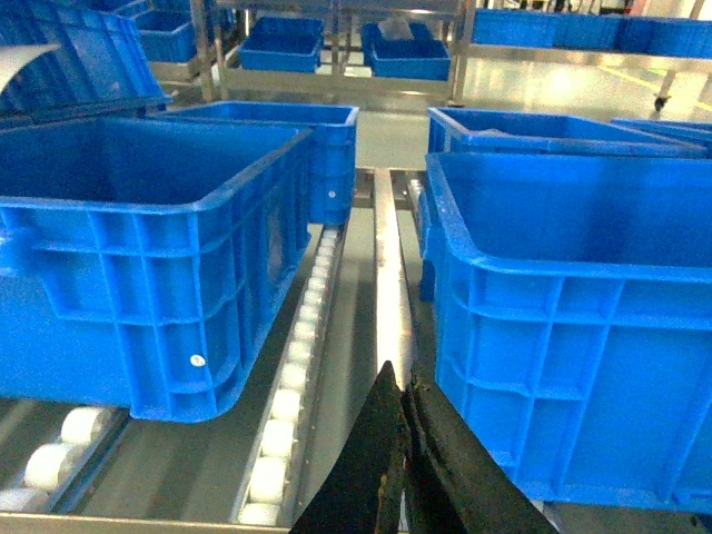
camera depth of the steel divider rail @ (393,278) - 58.4 centimetres
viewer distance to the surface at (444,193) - 35.0 centimetres
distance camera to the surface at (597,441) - 26.3 centimetres
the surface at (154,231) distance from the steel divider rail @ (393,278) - 36.3 centimetres
